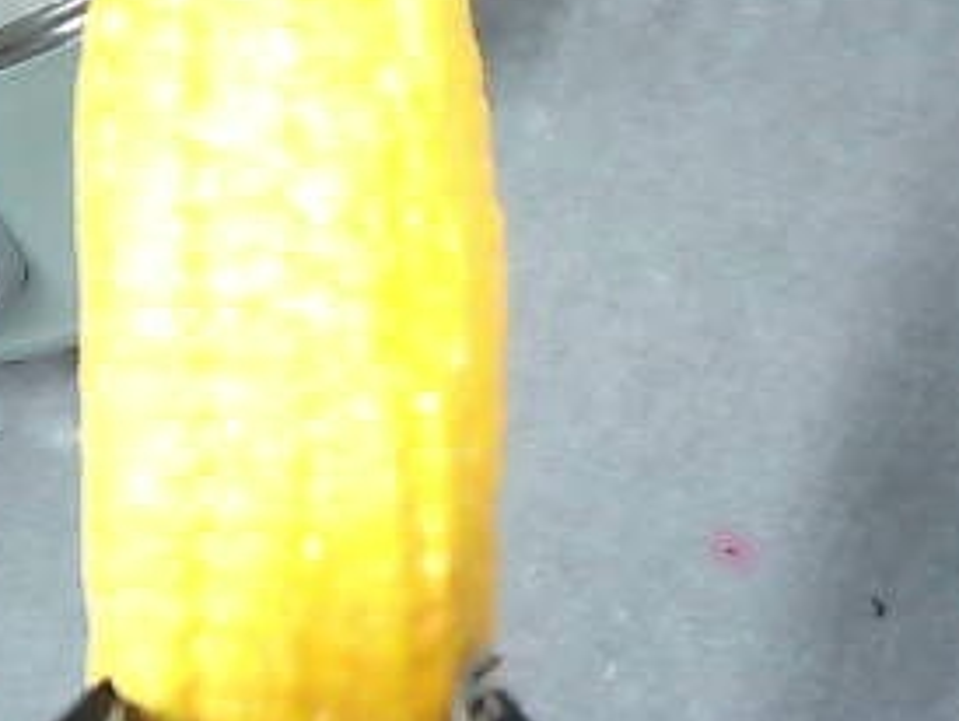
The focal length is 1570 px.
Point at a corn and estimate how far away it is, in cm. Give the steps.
Pixel: (288, 218)
Opposite edges: (86, 503), (496, 495)
Apparent size = √((496 − 86)² + (503 − 495)²) = 410 px
True size ≈ 3.2 cm
Depth = focal length × true size / apparent size = 1570 × 3.2 / 410 = 12.3 cm
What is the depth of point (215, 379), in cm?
11.7
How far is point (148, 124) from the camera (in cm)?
11.7
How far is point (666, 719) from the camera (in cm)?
38.0
